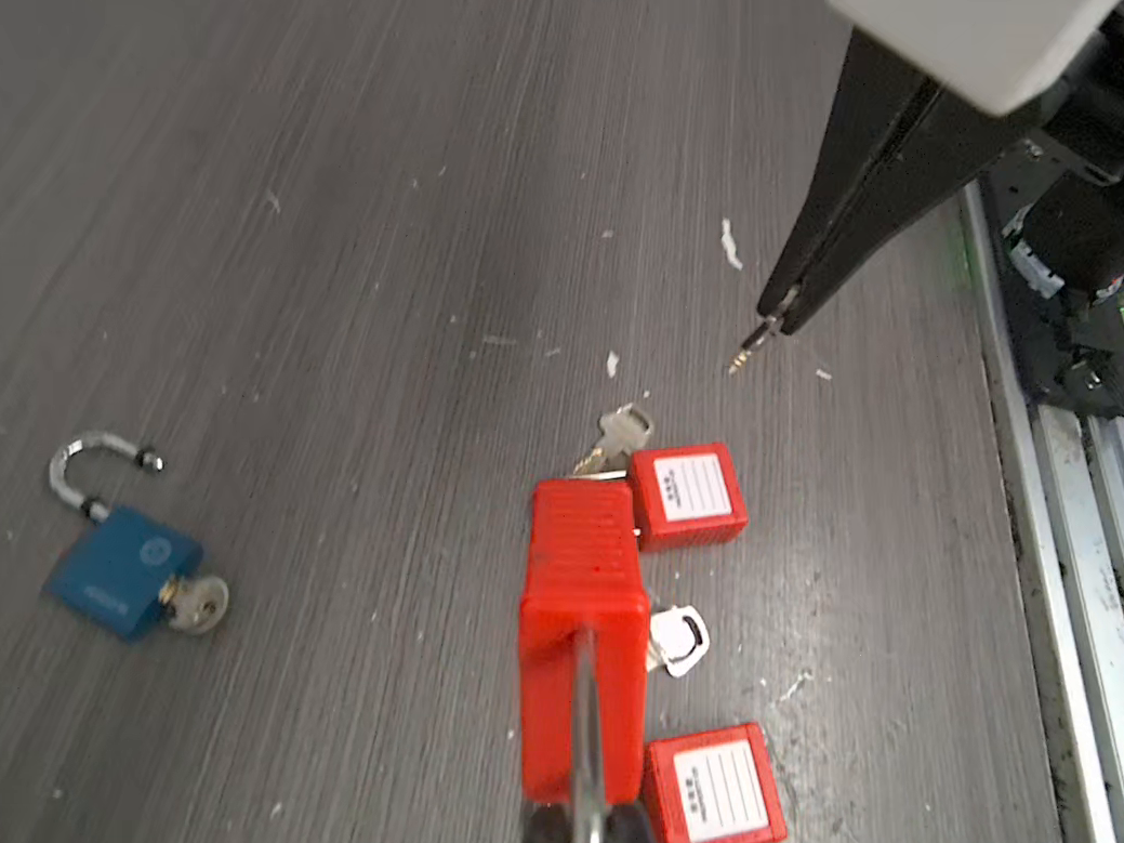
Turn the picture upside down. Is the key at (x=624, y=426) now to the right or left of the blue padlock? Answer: left
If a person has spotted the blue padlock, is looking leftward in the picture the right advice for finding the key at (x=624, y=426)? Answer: no
